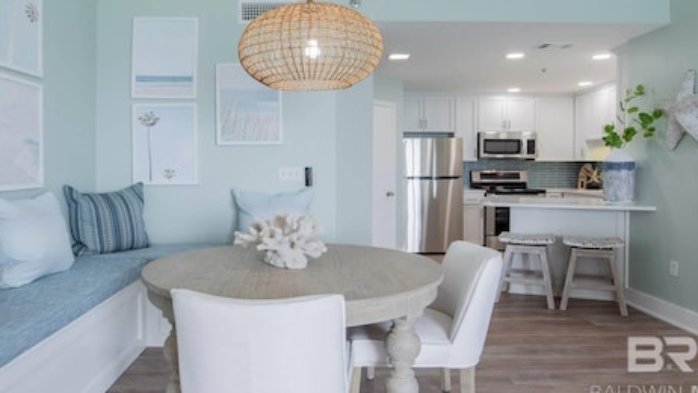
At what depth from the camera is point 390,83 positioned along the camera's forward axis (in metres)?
5.67

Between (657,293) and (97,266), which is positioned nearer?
(97,266)

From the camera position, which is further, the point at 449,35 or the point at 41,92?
the point at 449,35

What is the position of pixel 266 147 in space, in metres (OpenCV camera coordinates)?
(-0.60, -0.36, 3.43)

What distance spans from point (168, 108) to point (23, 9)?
1.09 meters

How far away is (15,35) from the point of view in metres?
2.31

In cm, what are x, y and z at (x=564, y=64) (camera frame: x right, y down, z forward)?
(216, -135, 505)

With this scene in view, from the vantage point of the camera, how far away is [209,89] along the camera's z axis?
3326 millimetres

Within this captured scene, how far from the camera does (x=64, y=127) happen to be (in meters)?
2.84

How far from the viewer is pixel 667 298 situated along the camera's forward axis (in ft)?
12.5

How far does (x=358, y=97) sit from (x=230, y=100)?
118 cm

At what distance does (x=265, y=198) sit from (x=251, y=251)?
106 cm

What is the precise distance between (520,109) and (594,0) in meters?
3.42

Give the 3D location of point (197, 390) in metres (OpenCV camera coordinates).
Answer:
(-0.41, 0.52, 1.29)

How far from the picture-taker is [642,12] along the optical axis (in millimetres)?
3653

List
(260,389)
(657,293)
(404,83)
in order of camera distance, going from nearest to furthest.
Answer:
(260,389)
(657,293)
(404,83)

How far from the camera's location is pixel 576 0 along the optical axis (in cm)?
357

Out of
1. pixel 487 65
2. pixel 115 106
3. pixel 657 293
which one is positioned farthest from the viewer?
pixel 487 65

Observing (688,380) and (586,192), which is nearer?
(688,380)

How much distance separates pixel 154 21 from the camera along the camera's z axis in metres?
3.26

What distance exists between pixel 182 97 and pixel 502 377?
2663mm

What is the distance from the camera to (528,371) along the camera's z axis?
9.17 feet

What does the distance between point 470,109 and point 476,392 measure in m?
4.97
